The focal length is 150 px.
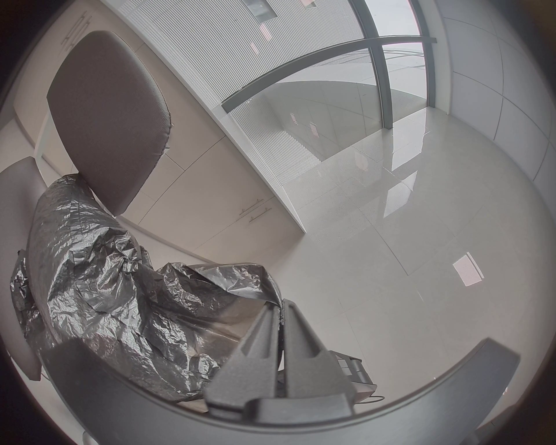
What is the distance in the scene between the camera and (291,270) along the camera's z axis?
3.186ft

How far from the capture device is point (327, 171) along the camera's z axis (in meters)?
1.26

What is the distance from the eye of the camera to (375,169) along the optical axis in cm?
103.3

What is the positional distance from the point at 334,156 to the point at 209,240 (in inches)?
50.79

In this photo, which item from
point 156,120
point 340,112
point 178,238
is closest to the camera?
point 156,120

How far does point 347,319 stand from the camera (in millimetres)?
670

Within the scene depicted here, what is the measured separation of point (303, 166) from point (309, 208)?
435mm

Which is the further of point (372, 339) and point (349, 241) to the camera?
point (349, 241)

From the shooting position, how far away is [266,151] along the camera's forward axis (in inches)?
40.33

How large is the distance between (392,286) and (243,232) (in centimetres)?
90.2

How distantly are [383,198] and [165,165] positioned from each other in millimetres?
1235

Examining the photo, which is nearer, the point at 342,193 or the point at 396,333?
the point at 396,333

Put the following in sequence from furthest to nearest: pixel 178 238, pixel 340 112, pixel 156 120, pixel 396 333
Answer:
pixel 340 112, pixel 178 238, pixel 396 333, pixel 156 120

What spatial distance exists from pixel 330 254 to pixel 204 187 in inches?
31.34

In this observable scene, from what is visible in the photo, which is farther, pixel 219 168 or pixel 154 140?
pixel 219 168

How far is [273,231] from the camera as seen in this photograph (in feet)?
3.19

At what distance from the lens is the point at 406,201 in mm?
800

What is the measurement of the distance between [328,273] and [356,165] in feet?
2.99

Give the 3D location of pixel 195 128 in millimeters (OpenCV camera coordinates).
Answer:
(-287, -326, 427)

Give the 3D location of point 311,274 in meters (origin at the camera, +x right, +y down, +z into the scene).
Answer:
(0.208, 0.321, 0.896)

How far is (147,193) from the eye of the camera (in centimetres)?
53.3

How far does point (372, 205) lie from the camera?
35.99 inches

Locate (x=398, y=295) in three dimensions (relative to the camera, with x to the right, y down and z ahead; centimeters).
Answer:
(62.5, 37.7, 60.2)
